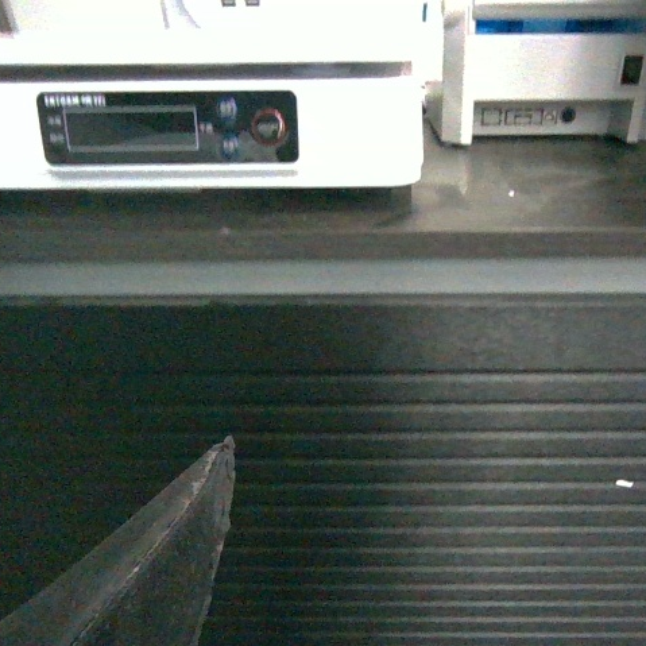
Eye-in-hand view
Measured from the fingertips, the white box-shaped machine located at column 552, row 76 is 41.6 centimetres away.
